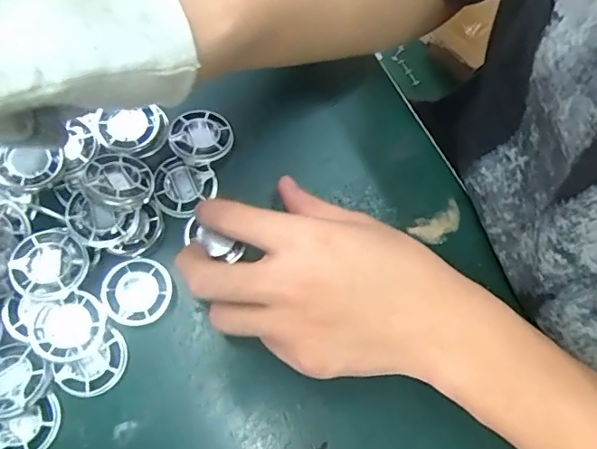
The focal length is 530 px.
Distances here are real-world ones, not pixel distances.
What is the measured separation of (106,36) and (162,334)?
16.9cm

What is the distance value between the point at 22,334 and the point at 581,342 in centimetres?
30.6

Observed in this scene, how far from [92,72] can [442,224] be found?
224 millimetres

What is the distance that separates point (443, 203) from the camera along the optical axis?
13.22 inches

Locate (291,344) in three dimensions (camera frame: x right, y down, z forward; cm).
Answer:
(-0.3, 5.9, 26.0)

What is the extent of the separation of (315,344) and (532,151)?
15.8 centimetres

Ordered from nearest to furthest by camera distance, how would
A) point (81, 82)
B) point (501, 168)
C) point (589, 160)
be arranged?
point (81, 82) → point (589, 160) → point (501, 168)

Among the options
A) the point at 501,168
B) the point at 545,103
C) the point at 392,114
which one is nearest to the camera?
the point at 545,103

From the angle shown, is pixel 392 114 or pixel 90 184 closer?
pixel 90 184

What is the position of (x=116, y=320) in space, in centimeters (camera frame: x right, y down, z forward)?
(-10.2, 5.4, 29.6)

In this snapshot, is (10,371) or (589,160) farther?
(10,371)

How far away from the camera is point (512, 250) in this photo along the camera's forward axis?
0.308 metres

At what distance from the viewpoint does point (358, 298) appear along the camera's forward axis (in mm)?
251

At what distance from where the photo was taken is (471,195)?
32.8 cm

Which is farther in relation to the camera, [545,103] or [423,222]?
[423,222]

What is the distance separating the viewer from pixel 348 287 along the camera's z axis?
0.251 meters

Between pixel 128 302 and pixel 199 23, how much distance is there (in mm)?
158

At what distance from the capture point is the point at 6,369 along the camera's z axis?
28.2cm

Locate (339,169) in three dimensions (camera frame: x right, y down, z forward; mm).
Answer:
(26, -35, 340)

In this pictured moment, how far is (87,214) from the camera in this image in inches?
11.77

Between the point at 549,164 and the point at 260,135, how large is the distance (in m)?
0.179

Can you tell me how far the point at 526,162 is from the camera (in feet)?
0.976

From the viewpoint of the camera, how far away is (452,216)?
334mm
